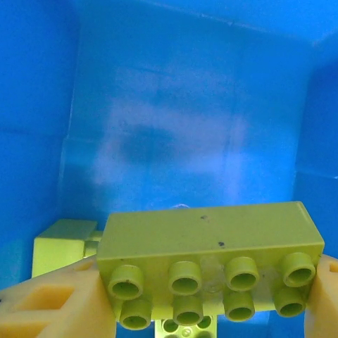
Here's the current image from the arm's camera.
### Does a 0.63 inches opening suffice to grasp the lime green two-by-four brick at (208, 243) across its width? Yes or no?
no

